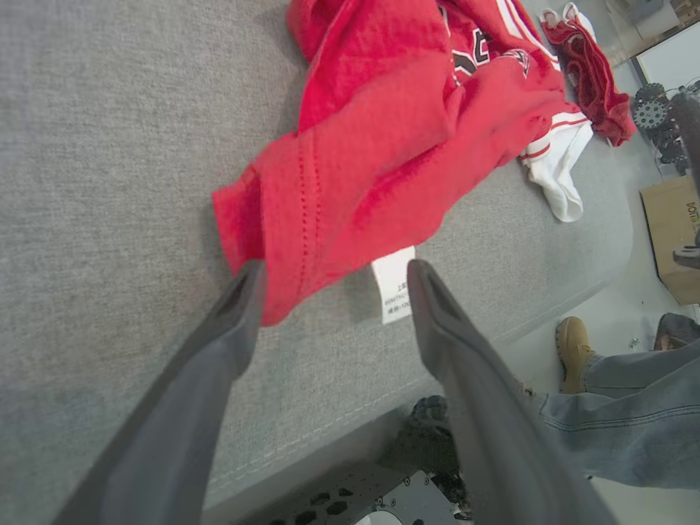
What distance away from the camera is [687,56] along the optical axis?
3.02 metres

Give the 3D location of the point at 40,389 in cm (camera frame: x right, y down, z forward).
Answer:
(-9.3, 3.8, 9.8)

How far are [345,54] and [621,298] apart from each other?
1.84m

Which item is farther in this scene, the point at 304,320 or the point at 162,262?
the point at 304,320

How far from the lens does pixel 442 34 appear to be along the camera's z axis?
0.15 m

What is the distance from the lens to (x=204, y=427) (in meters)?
0.07

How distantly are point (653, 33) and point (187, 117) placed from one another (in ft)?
16.72

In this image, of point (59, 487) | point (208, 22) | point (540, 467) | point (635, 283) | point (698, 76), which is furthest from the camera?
point (698, 76)

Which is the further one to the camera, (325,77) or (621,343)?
(621,343)

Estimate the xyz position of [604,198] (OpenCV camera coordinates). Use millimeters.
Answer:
(313, -79, 451)

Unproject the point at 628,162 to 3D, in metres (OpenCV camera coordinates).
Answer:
(1.736, -0.626, 2.260)

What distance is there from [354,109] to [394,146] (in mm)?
20

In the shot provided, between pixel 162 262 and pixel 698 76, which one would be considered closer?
pixel 162 262

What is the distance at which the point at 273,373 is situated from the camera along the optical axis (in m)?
0.15

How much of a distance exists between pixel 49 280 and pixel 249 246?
0.06 m

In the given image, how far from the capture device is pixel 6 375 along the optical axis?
0.305 feet

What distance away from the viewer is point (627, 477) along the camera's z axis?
60.9 cm

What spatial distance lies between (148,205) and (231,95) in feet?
0.19

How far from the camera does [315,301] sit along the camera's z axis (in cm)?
16.2

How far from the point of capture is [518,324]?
0.29m

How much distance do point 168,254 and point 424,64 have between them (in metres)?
0.12

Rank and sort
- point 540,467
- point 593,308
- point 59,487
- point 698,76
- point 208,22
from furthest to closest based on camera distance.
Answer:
1. point 698,76
2. point 593,308
3. point 208,22
4. point 59,487
5. point 540,467

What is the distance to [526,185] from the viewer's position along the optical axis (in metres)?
0.30
